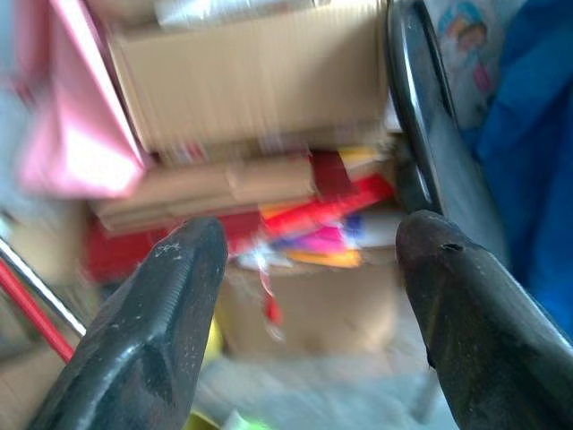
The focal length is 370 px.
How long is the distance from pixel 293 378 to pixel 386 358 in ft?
0.776

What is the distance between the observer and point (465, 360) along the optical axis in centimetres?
6.8

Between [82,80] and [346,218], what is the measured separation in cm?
42.1

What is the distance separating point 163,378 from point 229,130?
55.5cm

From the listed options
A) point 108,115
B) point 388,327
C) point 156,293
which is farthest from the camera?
point 388,327

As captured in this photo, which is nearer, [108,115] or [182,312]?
[182,312]

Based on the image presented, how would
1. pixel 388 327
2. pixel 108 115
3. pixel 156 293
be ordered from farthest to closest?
pixel 388 327 → pixel 108 115 → pixel 156 293

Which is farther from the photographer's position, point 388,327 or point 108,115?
point 388,327

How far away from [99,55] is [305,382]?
811mm

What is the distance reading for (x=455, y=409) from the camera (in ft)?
0.231

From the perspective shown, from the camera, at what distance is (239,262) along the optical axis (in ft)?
1.920

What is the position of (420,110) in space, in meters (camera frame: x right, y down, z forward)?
(0.145, -0.115, 0.400)

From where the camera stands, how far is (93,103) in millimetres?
531

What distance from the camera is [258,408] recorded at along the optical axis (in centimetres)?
86.4

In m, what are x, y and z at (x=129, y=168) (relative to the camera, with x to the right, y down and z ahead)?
(-0.260, -0.075, 0.590)

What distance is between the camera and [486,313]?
2.42 inches

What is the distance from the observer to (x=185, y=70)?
539mm

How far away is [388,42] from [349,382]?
2.540 ft

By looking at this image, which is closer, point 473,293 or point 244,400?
point 473,293

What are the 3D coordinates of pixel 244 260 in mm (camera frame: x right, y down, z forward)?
(-69, 71, 567)

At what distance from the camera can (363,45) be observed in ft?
1.619

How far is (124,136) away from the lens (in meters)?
0.552
